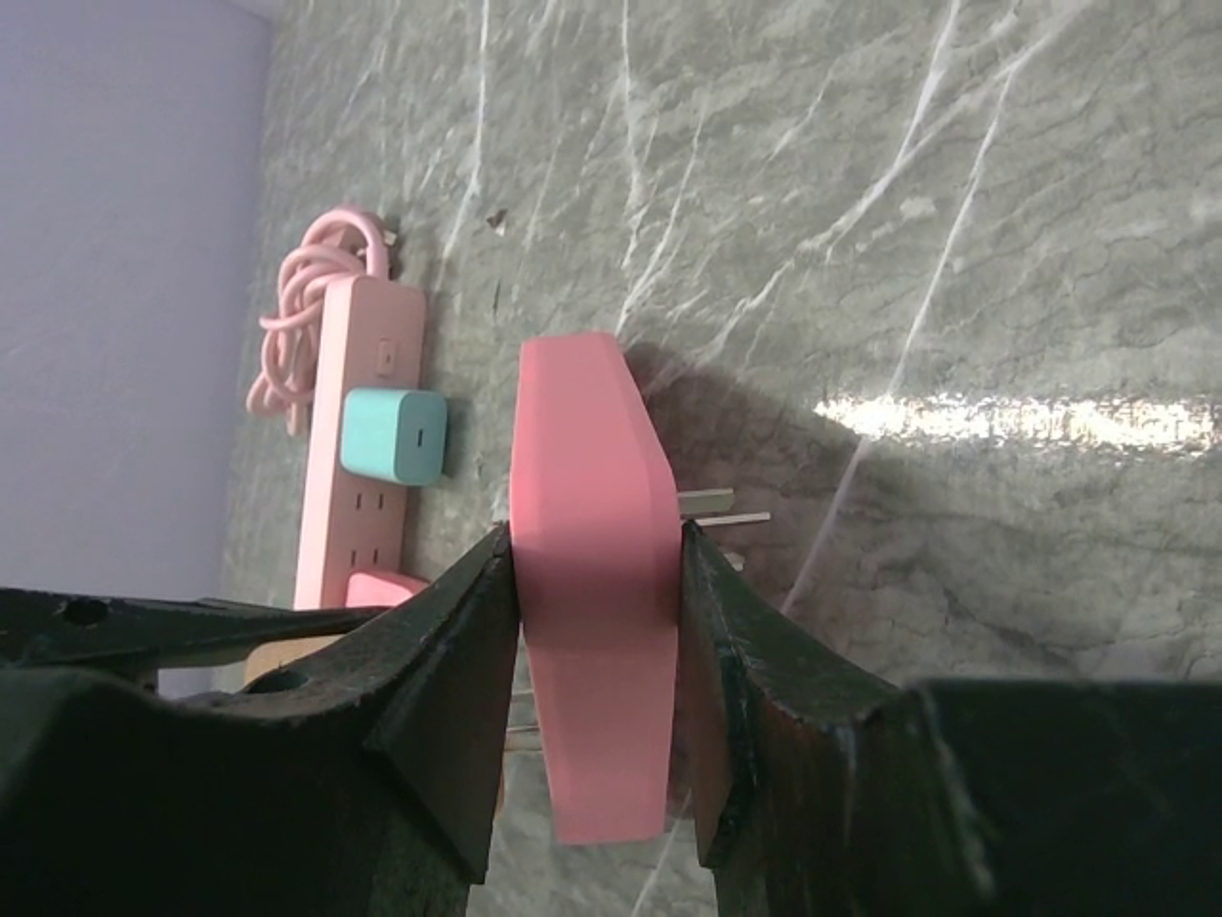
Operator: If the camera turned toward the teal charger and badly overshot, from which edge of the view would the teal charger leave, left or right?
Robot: right
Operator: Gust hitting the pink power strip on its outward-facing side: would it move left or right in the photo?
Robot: right
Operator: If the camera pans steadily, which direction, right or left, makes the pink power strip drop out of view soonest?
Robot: right
